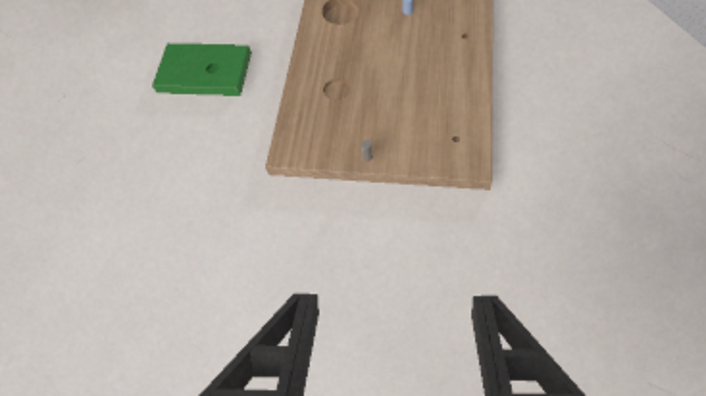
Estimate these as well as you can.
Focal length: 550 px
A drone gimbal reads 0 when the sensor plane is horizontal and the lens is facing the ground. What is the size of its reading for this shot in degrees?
25 degrees

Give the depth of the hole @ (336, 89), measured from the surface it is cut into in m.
0.004 meters

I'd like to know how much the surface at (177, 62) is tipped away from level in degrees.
0 degrees

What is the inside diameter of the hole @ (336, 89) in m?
0.018 meters

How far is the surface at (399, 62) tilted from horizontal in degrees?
0 degrees

